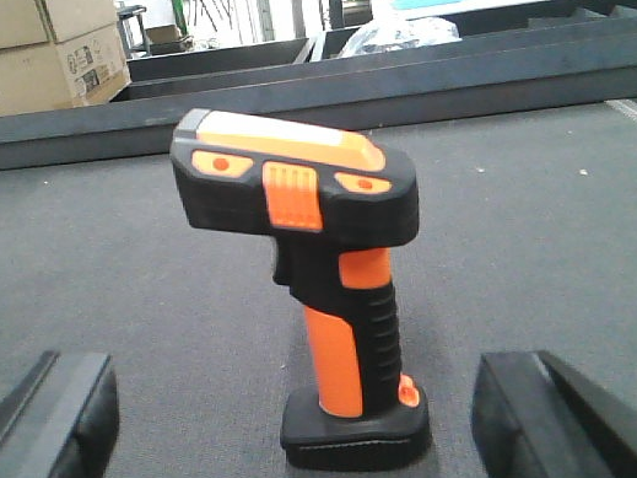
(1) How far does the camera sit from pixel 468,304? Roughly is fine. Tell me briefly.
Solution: 45 centimetres or so.
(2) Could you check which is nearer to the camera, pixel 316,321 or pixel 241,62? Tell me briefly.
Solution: Pixel 316,321, I think.
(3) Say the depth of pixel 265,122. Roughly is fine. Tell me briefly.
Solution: Looks like 27 centimetres.
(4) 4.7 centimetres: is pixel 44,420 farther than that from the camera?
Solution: yes
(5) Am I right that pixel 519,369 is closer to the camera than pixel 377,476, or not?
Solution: yes
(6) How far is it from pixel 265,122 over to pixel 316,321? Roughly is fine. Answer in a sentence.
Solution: I'd say 10 centimetres.
